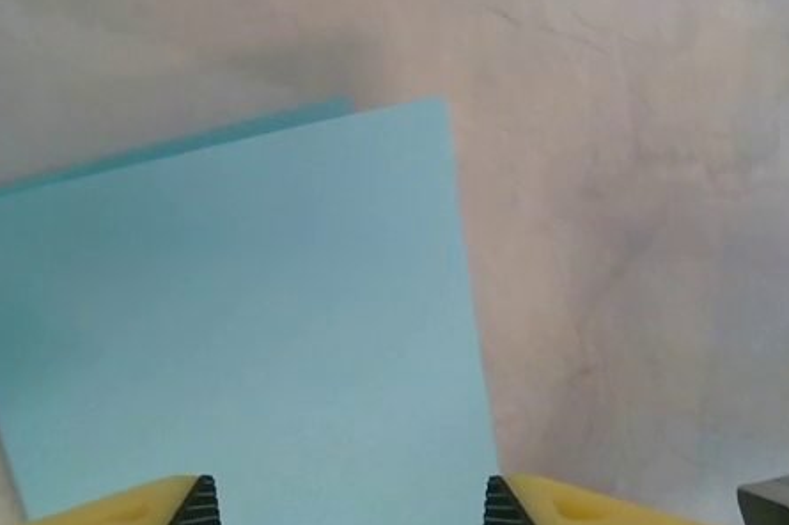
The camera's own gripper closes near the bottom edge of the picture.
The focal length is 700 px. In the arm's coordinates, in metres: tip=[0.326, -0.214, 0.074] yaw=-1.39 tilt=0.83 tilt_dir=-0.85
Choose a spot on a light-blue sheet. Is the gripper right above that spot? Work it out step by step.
Light-blue sheet: at (242, 311)
Spot straight below the gripper: (153, 419)
Gap right in the picture ≈ 0.019 m
Gap up in the picture ≈ 0.019 m
Picture right, in the arm's axes = (cos(yaw), sin(yaw)) = (cos(-1.39), sin(-1.39)) = (0.180, -0.984)
Picture up, in the arm's axes = (-sin(yaw), cos(yaw)) = (0.984, 0.180)
Move = gap right · picture right + gap up · picture up = 0.019 · (0.180, -0.984) + 0.019 · (0.984, 0.180) = (0.022, -0.015) m
New position = tip + move = (0.326, -0.214) + (0.022, -0.015) = (0.348, -0.229) m
Distance to move = √(0.022² + (-0.015)²) = 0.027 m
Lined up (within 0.02 m)? 0.027 ≥ 0.02, so no
